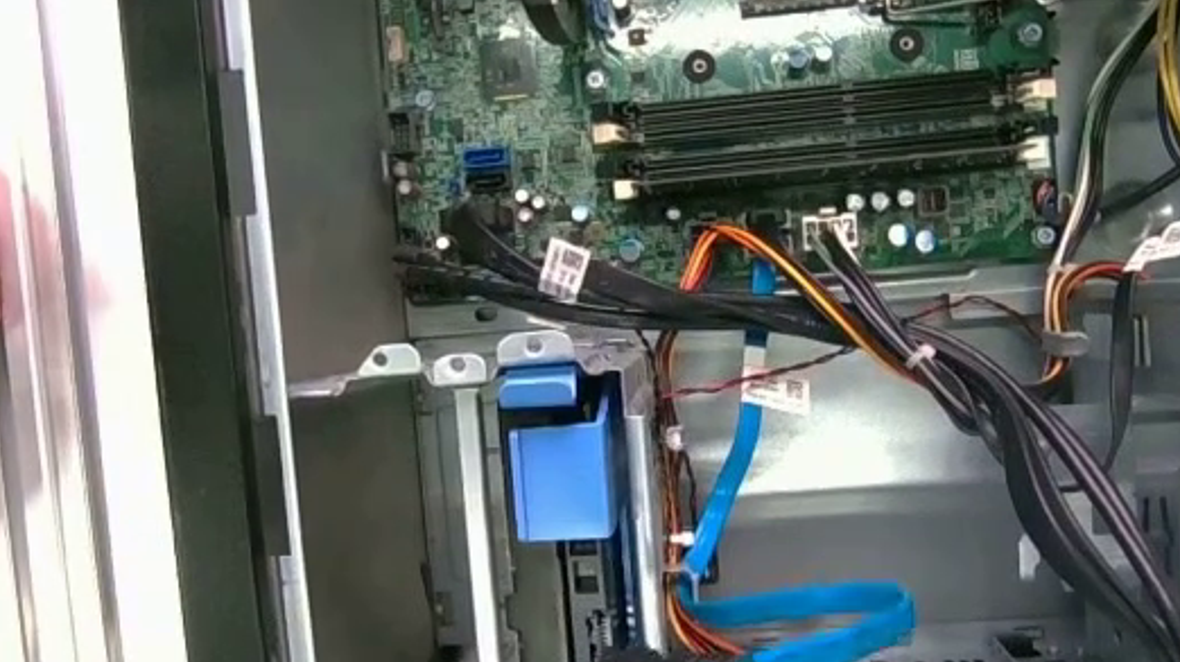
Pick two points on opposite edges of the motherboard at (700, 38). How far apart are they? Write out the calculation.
Physical span ≈ 24.7 cm
Edges: (385, 38), (1052, 38)
Span in the image = 1052 − 385 = 667 px
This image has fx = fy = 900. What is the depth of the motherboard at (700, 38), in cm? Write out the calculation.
Depth = focal length × physical span / span in the image = 900 × 24.7 / 667 = 33.3 cm
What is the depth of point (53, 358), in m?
0.391
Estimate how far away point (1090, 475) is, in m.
0.246
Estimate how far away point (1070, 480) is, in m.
0.256
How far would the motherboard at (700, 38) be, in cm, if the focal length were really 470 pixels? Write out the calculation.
Depth = focal length × physical span / span in the image = 470 × 24.7 / 667 = 17.4 cm
